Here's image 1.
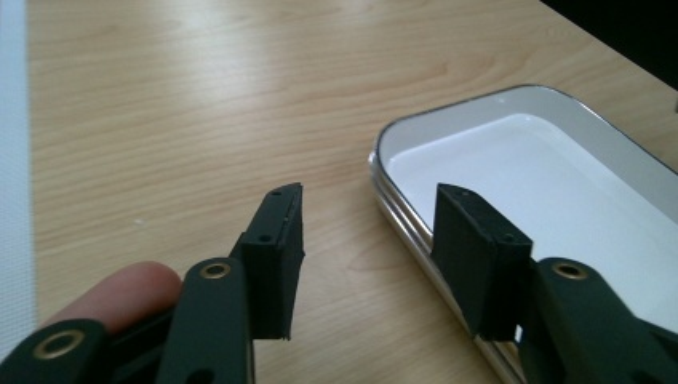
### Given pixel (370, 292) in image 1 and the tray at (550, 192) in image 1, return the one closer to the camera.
pixel (370, 292) in image 1

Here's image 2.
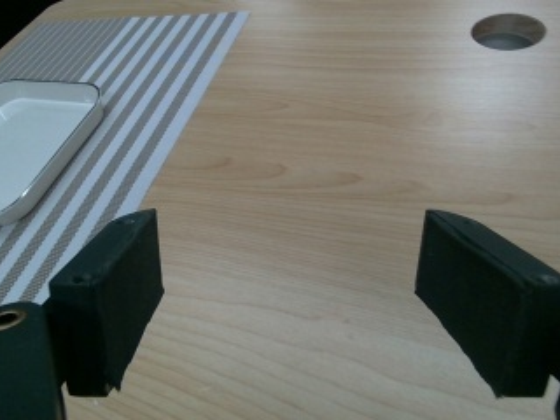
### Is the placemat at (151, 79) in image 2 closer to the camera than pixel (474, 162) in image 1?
no

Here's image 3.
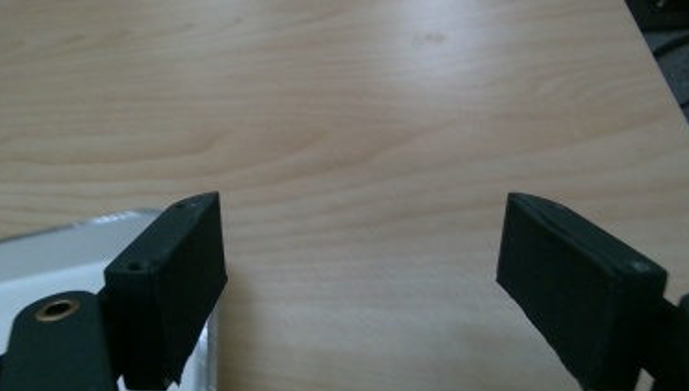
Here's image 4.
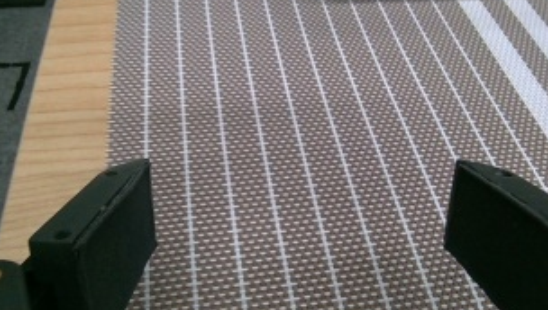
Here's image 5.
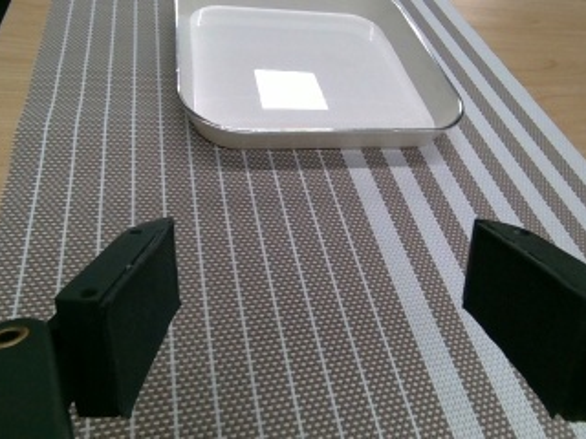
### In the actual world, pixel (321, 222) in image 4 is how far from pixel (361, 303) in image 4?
0.025 metres

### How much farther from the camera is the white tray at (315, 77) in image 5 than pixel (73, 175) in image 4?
0.118 metres

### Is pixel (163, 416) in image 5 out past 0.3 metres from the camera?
no

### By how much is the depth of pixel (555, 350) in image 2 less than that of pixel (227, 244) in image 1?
0.087 metres

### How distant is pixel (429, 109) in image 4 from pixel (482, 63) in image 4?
0.037 metres

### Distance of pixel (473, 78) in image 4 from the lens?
0.155 metres

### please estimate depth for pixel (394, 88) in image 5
0.246 metres

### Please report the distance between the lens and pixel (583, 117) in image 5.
0.263 metres

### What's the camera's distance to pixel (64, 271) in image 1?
0.137 metres

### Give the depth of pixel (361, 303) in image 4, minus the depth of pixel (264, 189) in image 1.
-0.070 metres

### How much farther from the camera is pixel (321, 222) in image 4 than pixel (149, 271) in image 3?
0.053 metres

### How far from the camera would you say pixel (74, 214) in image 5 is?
0.159 metres

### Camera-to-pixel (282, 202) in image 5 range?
0.180 metres

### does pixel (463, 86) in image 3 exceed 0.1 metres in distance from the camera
yes

